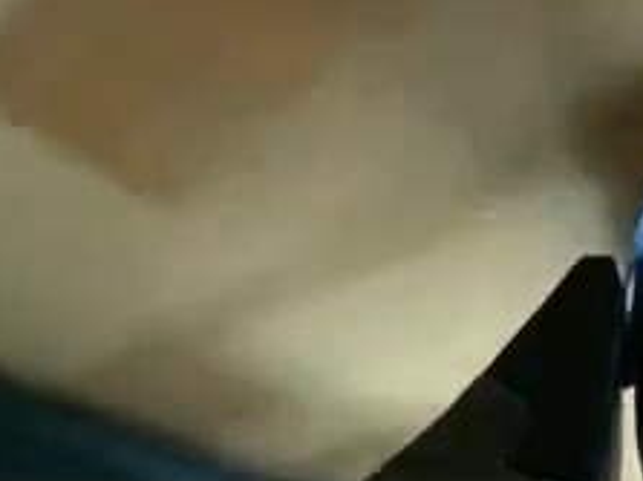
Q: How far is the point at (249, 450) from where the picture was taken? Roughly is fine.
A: The depth is 20 centimeters.
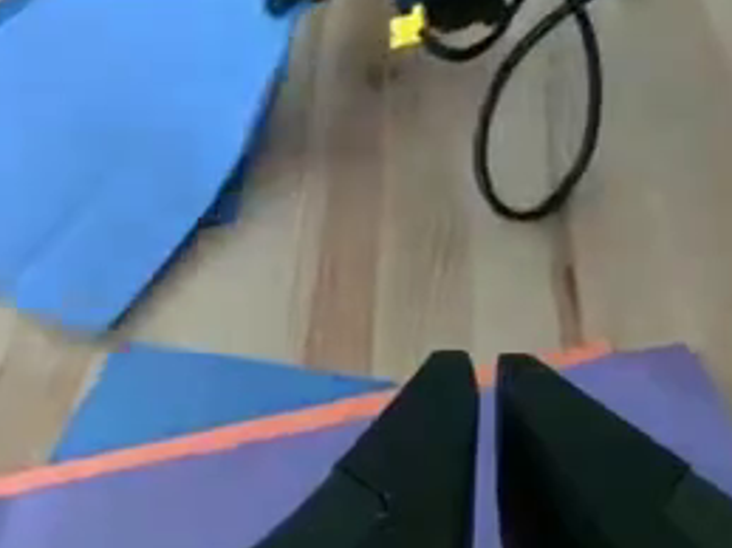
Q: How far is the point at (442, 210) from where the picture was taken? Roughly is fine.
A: The depth is 44 centimeters.
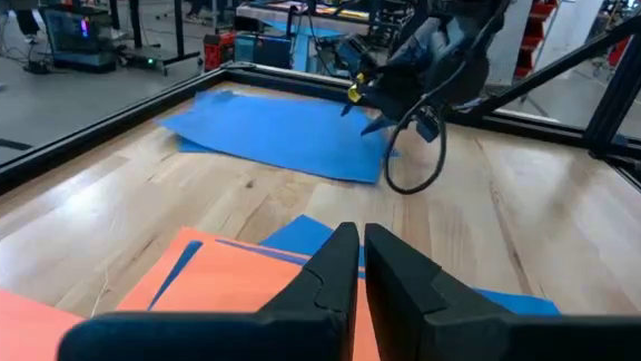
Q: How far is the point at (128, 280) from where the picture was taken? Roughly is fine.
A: The depth is 28 centimeters.
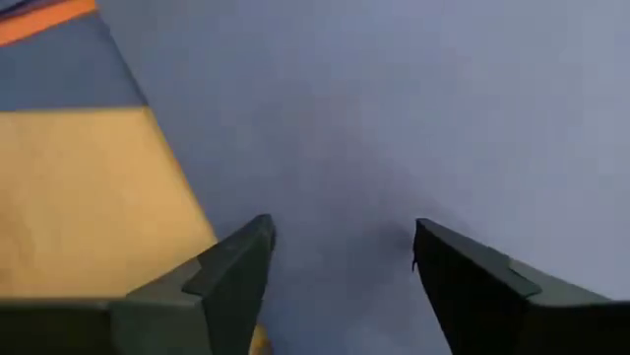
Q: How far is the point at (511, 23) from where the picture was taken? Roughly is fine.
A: The depth is 13 centimeters.
